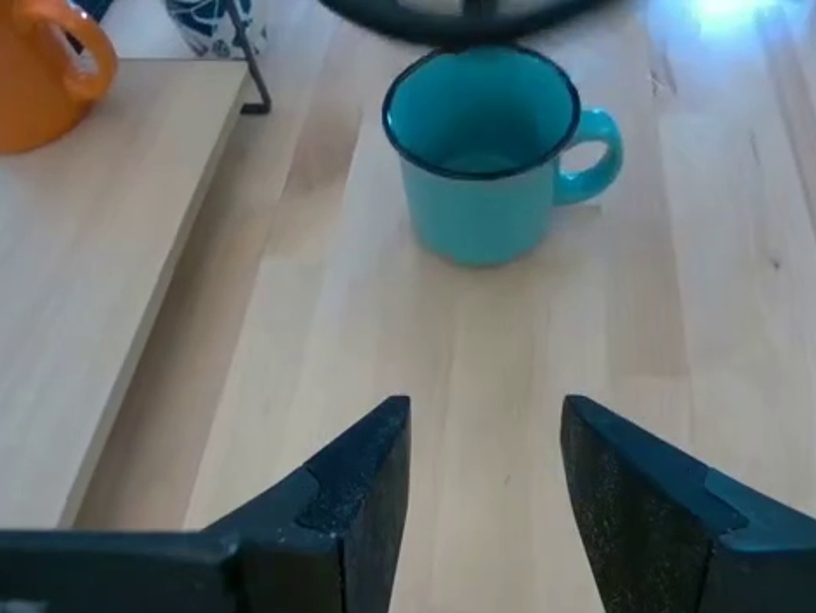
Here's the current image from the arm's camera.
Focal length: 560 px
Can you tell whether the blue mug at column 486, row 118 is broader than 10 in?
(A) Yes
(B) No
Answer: (B)
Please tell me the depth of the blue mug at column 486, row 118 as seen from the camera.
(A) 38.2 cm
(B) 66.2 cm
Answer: (A)
